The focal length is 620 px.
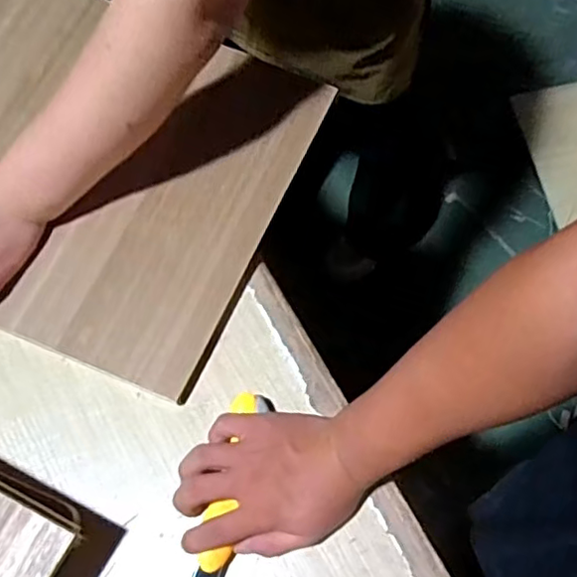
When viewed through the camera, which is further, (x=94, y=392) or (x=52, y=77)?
(x=52, y=77)

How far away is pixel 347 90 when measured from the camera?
1.099m

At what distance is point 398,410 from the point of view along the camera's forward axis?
399 mm

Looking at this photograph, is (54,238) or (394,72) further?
(394,72)

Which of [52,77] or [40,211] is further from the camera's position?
[52,77]

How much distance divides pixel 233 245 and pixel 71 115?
0.165m

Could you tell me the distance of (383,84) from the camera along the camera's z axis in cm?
106.8

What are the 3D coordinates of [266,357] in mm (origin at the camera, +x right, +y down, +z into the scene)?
(-19, 64, 560)

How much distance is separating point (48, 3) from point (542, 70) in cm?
156.6

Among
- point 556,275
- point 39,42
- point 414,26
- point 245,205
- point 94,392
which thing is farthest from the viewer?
point 414,26

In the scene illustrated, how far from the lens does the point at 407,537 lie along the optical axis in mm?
484

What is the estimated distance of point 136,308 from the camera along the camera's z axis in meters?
0.579

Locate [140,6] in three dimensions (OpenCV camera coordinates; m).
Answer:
(-0.101, -0.192, 0.489)

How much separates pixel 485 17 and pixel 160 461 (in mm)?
1817

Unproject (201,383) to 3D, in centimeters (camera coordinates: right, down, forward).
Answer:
(-7.6, 8.7, 55.1)

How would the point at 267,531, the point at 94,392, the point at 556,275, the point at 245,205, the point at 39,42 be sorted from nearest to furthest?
the point at 556,275, the point at 267,531, the point at 94,392, the point at 245,205, the point at 39,42

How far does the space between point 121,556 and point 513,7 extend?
1.953 m

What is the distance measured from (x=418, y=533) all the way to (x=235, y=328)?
0.802 ft

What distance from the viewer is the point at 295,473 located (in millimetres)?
457

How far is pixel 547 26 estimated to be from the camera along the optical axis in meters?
1.927

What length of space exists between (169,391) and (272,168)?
0.775 ft

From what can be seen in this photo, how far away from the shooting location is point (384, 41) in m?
0.975

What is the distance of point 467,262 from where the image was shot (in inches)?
64.28
